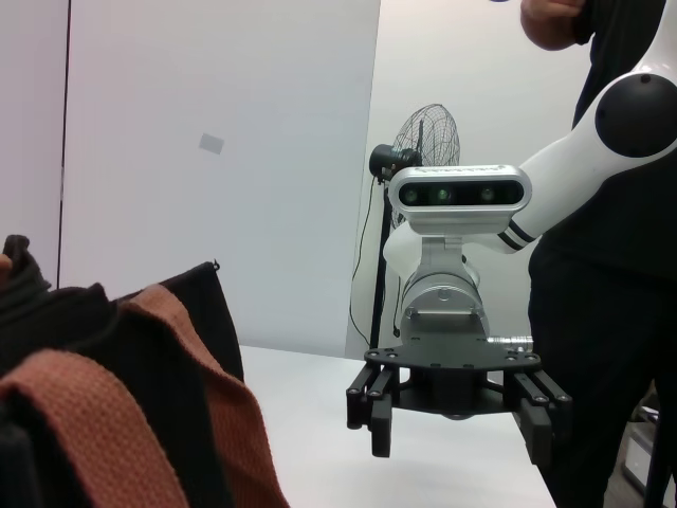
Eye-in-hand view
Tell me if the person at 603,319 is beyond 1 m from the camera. no
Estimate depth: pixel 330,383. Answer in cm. That's 73.7 cm.
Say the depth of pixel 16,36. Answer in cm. Maybe 73.6 cm.
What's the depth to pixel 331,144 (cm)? That's 82.0 cm.
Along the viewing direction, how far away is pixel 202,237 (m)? Close to 0.852 m.
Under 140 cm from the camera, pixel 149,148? yes
